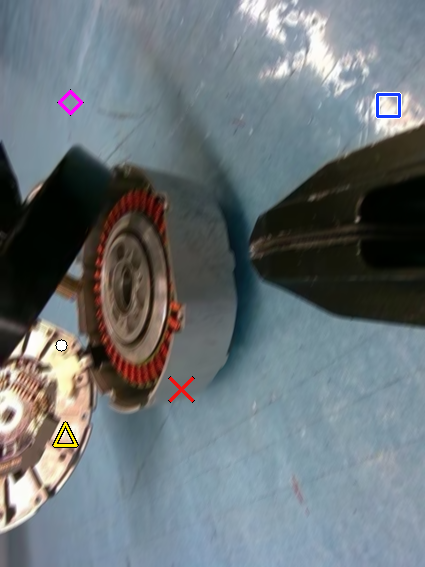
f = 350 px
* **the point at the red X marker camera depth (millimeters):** 119
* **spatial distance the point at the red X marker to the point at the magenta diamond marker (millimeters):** 272
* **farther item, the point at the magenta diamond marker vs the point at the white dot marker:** point at the magenta diamond marker
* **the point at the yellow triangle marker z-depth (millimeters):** 153
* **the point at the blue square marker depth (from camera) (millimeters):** 93
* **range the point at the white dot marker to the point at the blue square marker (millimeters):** 161
